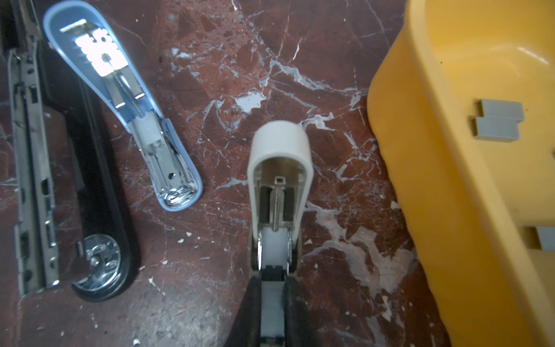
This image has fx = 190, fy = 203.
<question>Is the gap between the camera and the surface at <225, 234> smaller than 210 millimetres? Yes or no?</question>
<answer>yes</answer>
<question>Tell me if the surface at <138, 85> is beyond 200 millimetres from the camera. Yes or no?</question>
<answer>no</answer>
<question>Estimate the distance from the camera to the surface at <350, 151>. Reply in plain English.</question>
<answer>Approximately 135 millimetres.</answer>
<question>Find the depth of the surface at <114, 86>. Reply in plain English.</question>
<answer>114 millimetres from the camera.</answer>
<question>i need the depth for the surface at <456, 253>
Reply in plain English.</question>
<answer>It's 83 millimetres away.</answer>
